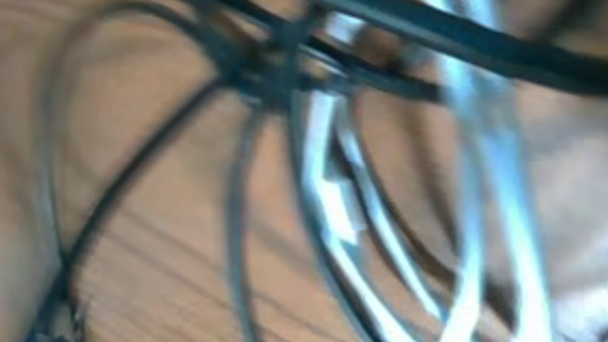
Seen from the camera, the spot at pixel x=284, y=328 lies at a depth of 22.1 cm.
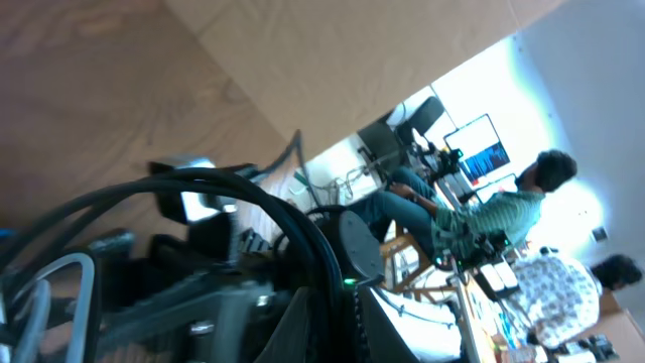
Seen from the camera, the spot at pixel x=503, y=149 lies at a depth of 353.6 cm.
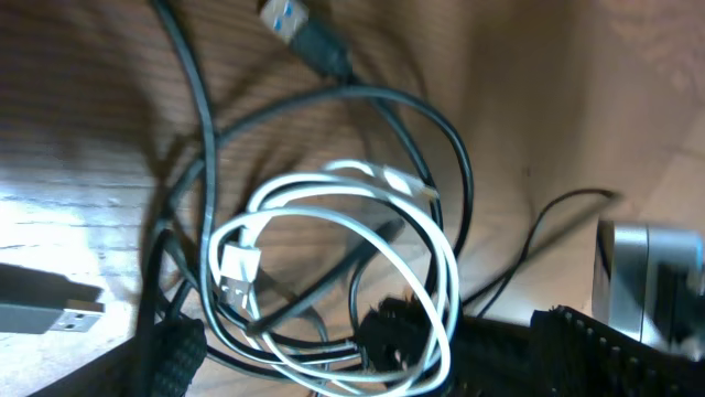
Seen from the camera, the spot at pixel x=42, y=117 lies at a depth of 9.7 cm.
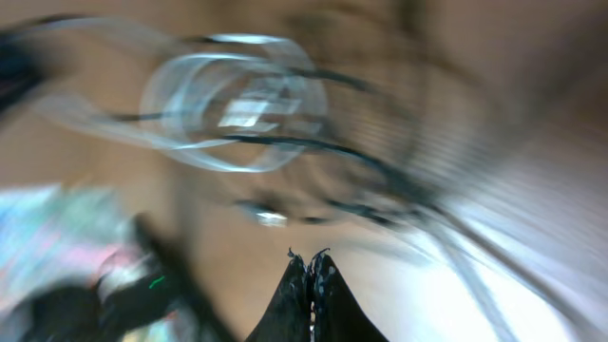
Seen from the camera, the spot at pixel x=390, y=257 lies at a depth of 17.9 cm.
